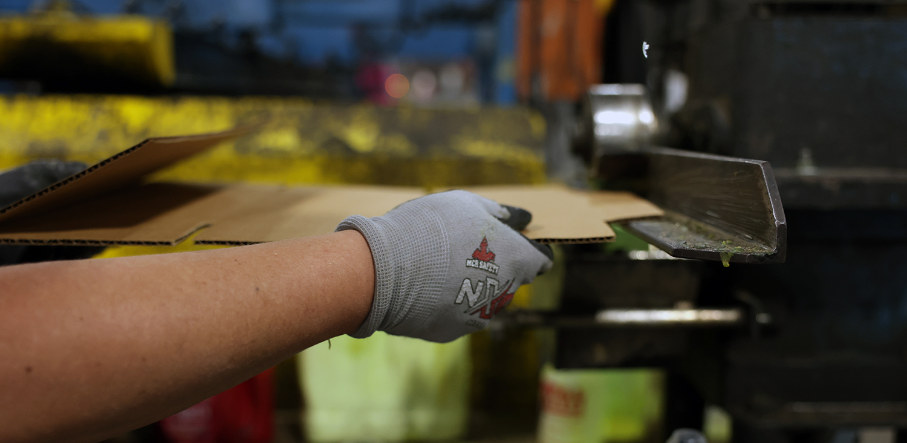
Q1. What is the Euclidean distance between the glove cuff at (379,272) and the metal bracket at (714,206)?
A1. 0.281 meters

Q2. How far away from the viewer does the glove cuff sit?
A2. 0.405 meters

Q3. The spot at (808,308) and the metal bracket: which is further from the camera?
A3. The spot at (808,308)

